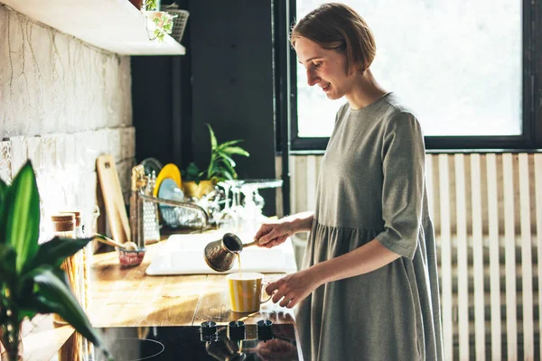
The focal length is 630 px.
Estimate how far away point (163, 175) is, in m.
2.527
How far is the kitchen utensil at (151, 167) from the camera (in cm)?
268.8
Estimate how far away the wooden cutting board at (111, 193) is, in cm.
224.2
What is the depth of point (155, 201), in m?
2.111
